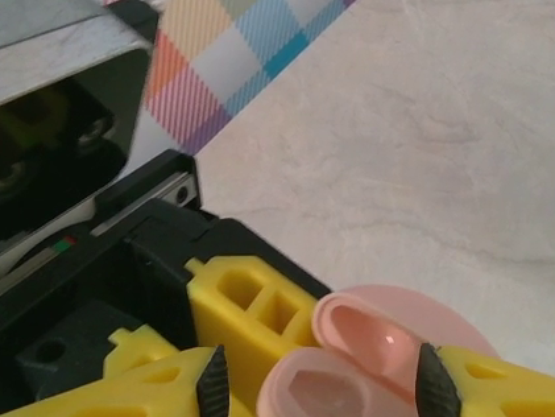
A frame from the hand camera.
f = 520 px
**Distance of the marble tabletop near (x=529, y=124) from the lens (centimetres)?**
49.3

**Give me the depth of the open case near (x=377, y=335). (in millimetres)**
113

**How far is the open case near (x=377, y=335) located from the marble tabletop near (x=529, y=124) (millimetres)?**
456

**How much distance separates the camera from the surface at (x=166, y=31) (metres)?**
0.683

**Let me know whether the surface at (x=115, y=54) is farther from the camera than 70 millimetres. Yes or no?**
yes

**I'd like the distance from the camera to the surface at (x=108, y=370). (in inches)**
4.3

